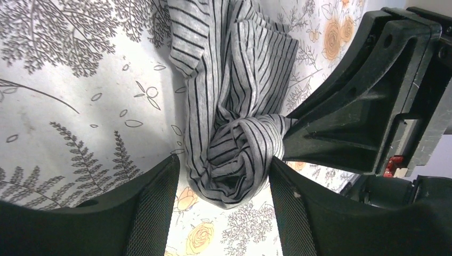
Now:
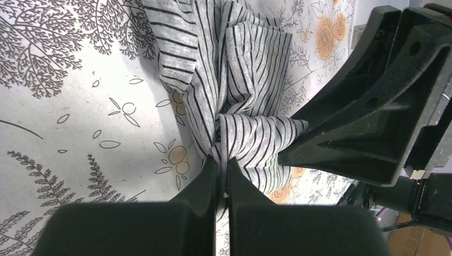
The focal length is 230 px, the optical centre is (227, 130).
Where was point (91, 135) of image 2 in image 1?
[118, 113]
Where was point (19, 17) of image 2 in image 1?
[67, 4]
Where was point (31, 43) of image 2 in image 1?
[75, 28]
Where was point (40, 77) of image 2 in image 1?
[80, 58]
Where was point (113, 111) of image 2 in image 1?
[138, 94]
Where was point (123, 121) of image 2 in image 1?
[146, 104]
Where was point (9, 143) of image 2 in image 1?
[51, 115]
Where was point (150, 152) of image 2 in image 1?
[167, 133]
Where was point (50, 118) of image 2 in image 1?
[86, 95]
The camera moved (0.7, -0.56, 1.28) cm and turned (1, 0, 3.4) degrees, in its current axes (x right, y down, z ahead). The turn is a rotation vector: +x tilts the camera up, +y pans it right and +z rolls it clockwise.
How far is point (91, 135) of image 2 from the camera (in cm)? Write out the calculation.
Match in image 1: (118, 113)
Lens distortion: small
With the camera's turn undone = (118, 113) rotated by (-1, 0, -3.4) degrees = (117, 124)
Parallax in x = 117 − 91 = 26 px
Pixels from centre = 117 − 227 = -110 px
Depth = (focal length × move right − pixels from centre × move ahead) / parallax = (230 × 0.7 − (-110) × 1.28) / 26 = (161 − (-140.8)) / 26 = 301.8 / 26 = 11.6 cm
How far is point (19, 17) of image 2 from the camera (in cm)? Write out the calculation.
Match in image 1: (67, 4)
Lens distortion: small
With the camera's turn undone = (67, 4) rotated by (-1, 0, -3.4) degrees = (61, 19)
Parallax in x = 61 − 19 = 42 px
Pixels from centre = 61 − 227 = -166 px
Depth = (focal length × move right − pixels from centre × move ahead) / parallax = (230 × 0.7 − (-166) × 1.28) / 42 = (161 − (-212.48)) / 42 = 373.48 / 42 = 8.9 cm
